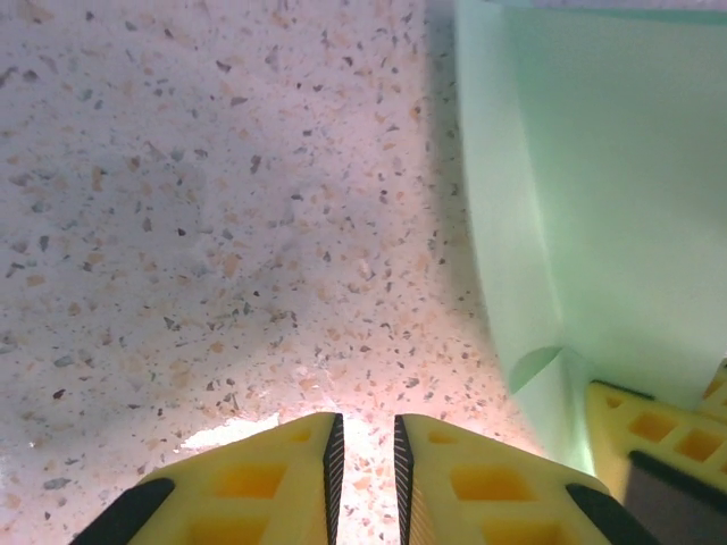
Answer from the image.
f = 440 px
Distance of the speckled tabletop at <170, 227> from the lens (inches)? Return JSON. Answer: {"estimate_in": 3.8}
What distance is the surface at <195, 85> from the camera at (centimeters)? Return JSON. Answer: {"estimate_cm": 9.6}
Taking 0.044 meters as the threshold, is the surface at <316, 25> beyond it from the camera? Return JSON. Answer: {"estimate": true}
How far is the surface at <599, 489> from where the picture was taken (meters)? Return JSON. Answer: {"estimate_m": 0.060}
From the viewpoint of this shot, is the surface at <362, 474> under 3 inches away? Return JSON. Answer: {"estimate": false}
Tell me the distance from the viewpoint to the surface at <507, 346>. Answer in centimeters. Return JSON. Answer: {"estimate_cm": 14.4}
